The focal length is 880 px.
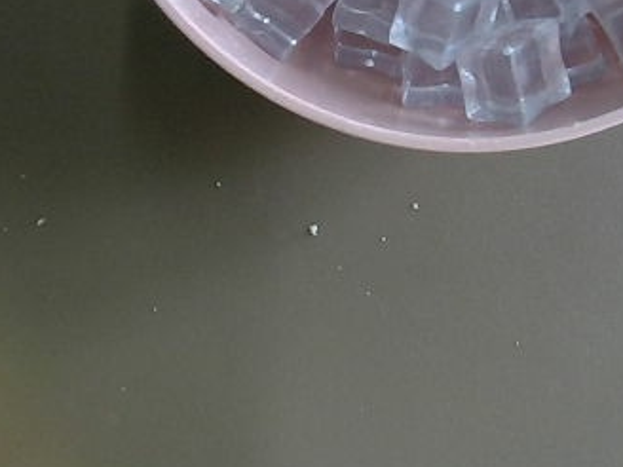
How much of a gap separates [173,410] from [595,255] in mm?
164

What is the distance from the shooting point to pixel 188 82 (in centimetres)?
31.6

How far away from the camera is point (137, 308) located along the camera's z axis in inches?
12.76

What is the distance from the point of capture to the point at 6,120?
1.051ft

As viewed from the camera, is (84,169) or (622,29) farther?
(84,169)

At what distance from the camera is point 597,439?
1.049 ft

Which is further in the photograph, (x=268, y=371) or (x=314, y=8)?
(x=268, y=371)

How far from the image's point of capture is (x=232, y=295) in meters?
0.322

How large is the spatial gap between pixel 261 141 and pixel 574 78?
118mm

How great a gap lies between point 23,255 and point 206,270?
6.7 cm

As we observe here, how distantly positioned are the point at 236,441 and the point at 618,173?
0.169 metres

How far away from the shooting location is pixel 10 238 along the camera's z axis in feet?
1.063

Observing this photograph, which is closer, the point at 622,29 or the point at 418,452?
the point at 622,29

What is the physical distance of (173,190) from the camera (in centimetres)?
32.0

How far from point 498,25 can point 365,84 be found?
5.1 cm

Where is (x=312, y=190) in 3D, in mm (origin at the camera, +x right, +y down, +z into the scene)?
(0, -16, 317)

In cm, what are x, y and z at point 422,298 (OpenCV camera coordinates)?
(4.0, 2.4, 31.9)

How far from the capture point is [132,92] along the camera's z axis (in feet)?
1.041

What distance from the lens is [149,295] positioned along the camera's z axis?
324 millimetres

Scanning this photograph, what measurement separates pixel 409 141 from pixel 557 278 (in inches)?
4.87

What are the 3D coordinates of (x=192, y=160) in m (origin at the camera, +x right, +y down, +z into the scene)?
(-0.043, -0.026, 0.318)
